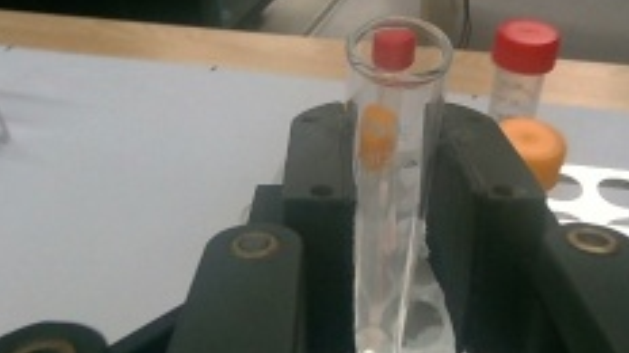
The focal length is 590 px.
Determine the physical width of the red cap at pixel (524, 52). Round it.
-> 2 centimetres
